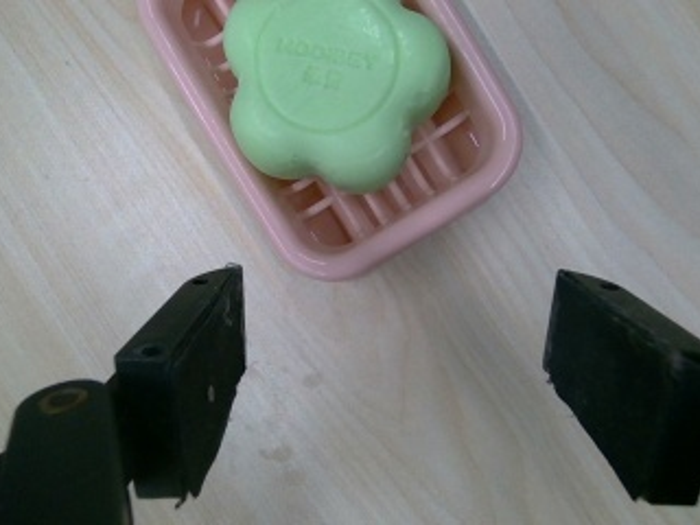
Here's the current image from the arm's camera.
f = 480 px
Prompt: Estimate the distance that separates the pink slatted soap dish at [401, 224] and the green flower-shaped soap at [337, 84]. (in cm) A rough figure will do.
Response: 5 centimeters.

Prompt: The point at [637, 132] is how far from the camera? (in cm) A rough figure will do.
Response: 17 centimeters.

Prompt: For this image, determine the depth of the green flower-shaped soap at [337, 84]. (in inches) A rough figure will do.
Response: 5 inches.

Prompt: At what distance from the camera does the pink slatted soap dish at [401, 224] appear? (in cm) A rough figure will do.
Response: 15 centimeters.

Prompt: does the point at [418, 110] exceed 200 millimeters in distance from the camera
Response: No.

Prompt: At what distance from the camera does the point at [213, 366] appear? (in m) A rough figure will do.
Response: 0.08 meters.

